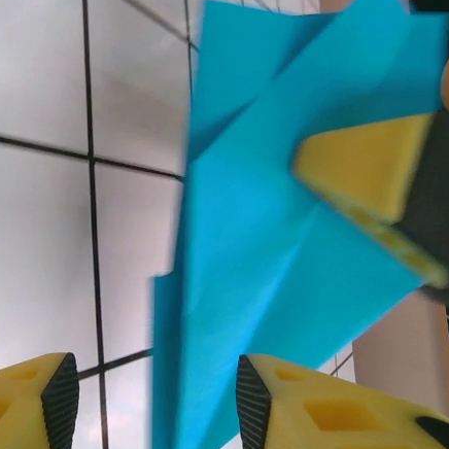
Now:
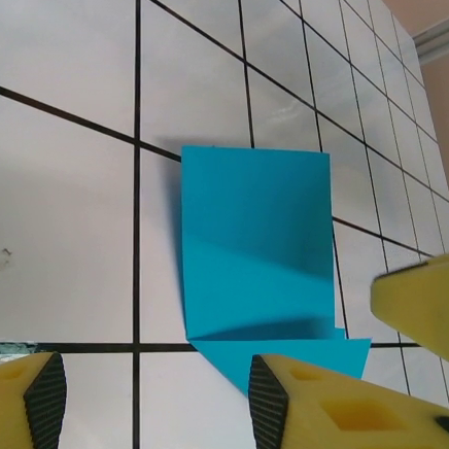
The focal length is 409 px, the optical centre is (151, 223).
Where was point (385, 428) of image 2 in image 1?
on the gripper
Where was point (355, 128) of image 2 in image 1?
hidden
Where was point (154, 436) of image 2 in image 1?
out of view
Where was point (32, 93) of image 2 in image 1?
out of view
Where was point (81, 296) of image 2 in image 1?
out of view
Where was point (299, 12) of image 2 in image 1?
out of view
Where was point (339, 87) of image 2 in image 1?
hidden
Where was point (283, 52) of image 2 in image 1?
out of view
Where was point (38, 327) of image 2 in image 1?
out of view
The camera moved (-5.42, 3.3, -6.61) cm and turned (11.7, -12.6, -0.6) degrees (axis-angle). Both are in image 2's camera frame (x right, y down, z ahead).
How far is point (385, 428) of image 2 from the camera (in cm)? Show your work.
In image 1: it moves with the camera, so can't triangulate
Depth by eye ≈ 6.3 cm
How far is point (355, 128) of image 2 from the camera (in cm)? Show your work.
In image 1: hidden, so can't triangulate
Depth by eye ≈ 41.5 cm
